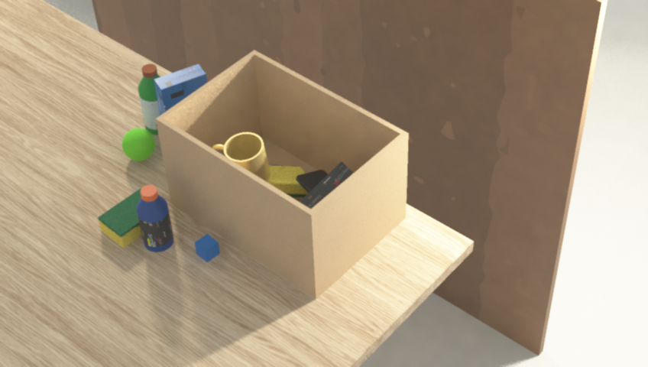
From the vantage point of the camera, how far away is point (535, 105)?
2267mm

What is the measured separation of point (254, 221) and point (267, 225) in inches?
1.39

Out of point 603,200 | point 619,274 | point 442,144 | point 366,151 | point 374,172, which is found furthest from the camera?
point 603,200

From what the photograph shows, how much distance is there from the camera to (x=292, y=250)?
1.935 m

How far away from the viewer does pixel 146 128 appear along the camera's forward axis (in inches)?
90.86

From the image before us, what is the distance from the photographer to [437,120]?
250.2cm

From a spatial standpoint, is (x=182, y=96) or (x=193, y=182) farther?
(x=182, y=96)

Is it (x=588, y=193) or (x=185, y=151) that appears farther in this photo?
(x=588, y=193)

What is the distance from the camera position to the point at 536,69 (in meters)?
2.208

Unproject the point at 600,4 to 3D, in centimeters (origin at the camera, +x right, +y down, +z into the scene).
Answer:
(50.4, -32.6, 201.0)

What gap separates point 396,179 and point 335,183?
0.115m

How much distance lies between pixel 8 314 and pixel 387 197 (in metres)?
0.713

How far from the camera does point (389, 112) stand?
102.49 inches

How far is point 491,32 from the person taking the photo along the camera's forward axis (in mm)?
2231

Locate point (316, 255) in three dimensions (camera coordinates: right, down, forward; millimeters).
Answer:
(-13, 125, 1903)

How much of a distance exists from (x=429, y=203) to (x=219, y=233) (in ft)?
2.508

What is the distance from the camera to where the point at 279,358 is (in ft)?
6.194
